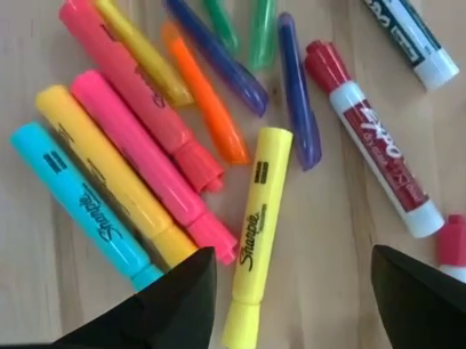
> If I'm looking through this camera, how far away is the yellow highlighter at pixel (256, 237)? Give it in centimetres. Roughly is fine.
The depth is 19 cm.
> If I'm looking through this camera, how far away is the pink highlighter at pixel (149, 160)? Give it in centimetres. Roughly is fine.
The depth is 19 cm.
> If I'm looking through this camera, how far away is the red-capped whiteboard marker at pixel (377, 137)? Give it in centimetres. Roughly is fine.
The depth is 20 cm.
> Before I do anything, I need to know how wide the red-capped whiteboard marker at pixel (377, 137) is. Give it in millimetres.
That'd be about 17 mm.
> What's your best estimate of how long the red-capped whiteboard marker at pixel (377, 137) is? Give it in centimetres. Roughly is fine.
Around 12 cm long.
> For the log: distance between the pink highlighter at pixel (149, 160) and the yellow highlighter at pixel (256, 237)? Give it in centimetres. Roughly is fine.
Somewhere around 7 cm.
